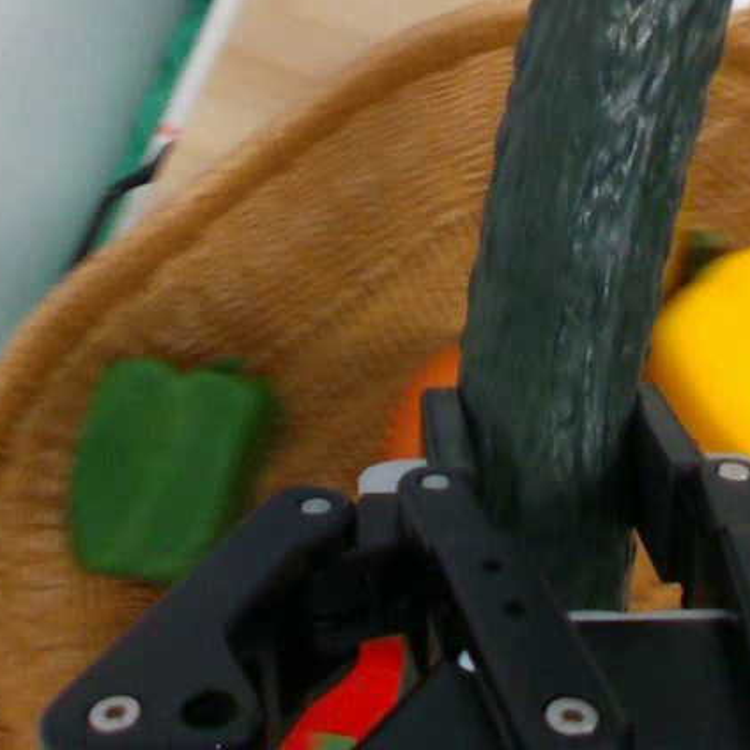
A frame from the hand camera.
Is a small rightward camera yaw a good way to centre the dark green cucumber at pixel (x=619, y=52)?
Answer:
Yes
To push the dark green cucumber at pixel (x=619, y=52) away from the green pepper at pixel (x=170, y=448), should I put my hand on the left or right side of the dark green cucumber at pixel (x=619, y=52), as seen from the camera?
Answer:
Left
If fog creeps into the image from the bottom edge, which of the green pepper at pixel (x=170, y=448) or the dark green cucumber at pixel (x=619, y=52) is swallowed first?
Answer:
The green pepper
